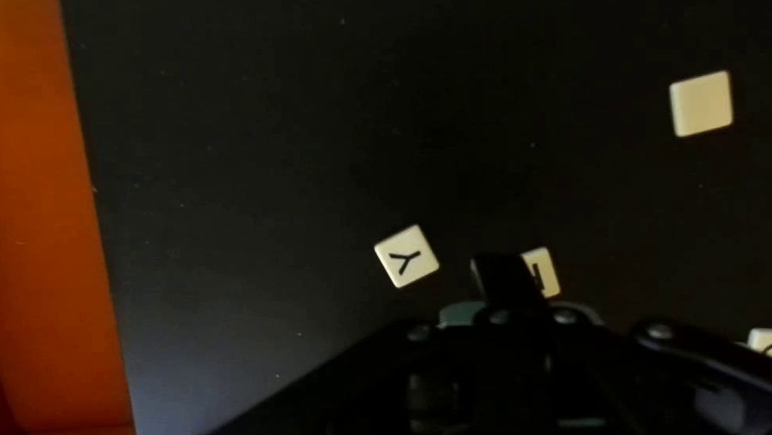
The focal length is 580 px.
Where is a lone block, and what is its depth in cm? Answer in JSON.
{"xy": [701, 103], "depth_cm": 20.4}
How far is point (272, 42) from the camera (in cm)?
20.1
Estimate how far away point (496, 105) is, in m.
0.206
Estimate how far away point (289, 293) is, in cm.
22.8
